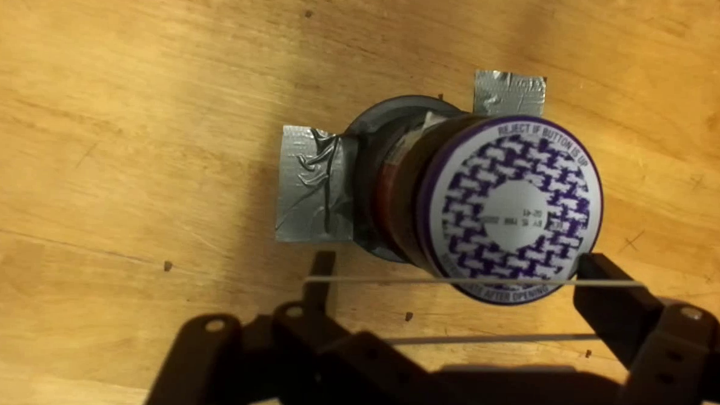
distance camera to the purple-and-white lid at <516, 216>	144 mm
distance from the spot at pixel <621, 103> to the purple-and-white lid at <516, 216>	207 mm
the spot at pixel <308, 240> distance to camera	273 mm
the spot at pixel <521, 241> observed depth	145 mm
depth at the spot at pixel <299, 173>	267 mm
camera range to the spot at pixel <99, 173>	251 mm
